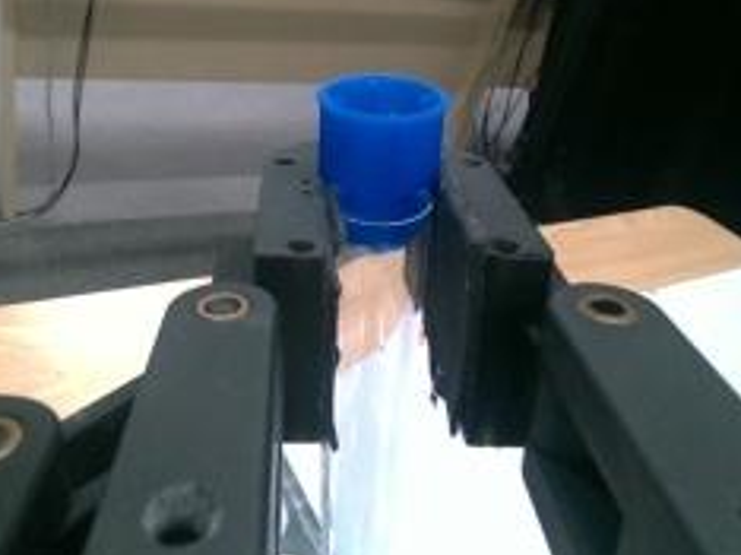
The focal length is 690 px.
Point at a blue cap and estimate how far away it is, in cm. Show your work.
Pixel: (378, 191)
Edge pixels: (322, 154), (438, 170)
Apparent span = sqrt((438 - 322)^2 + (170 - 154)^2) = 117 px
Physical span: about 1.7 cm
Distance = focal length * physical span / apparent span = 690 * 1.7 / 117 = 10.0 cm
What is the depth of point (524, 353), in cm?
8.3
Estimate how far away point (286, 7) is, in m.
1.537
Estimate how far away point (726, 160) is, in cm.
122.9
